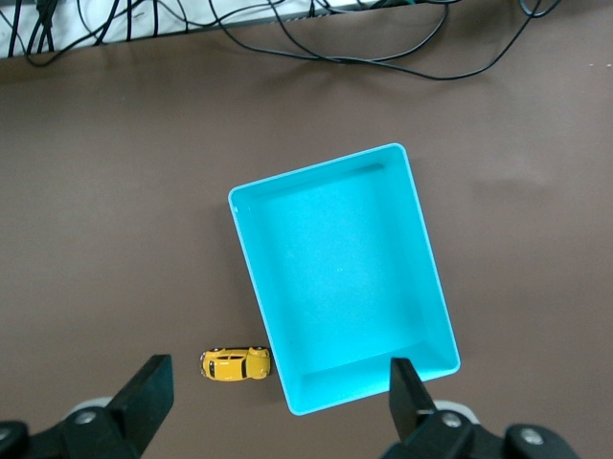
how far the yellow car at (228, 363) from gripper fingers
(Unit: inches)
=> 17.4 in.
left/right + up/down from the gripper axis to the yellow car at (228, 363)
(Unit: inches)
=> Left 4.3 in, down 7.5 in.
